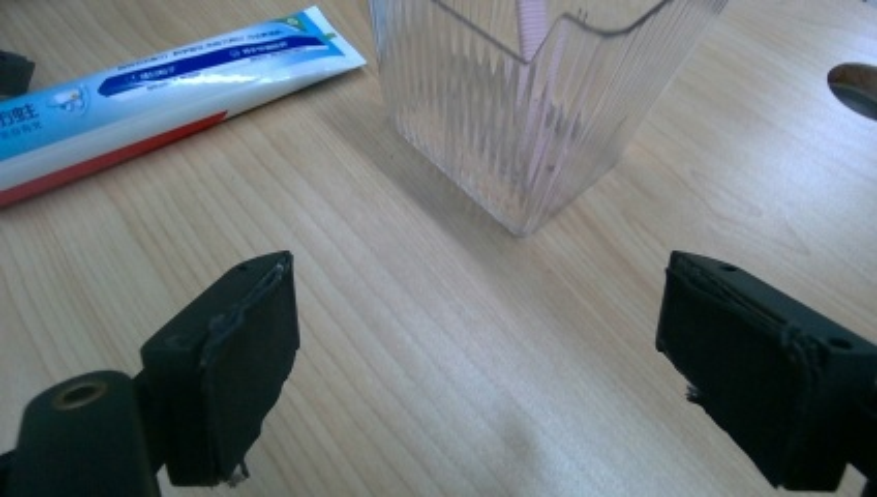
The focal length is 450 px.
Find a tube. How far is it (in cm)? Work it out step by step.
Position in the image: (156, 94)
Opposite edges: (153, 57), (183, 135)
Size in pixels = √((183 - 153)² + (135 - 57)²) = 84 px
Physical size ≈ 3.7 cm
Depth = focal length × physical size / size in pixels = 450 × 3.7 / 84 = 19.8 cm
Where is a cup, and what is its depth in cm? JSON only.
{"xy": [528, 102], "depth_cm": 14.0}
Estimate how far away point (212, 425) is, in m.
0.061
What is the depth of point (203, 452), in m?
0.062
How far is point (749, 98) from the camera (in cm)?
25.1
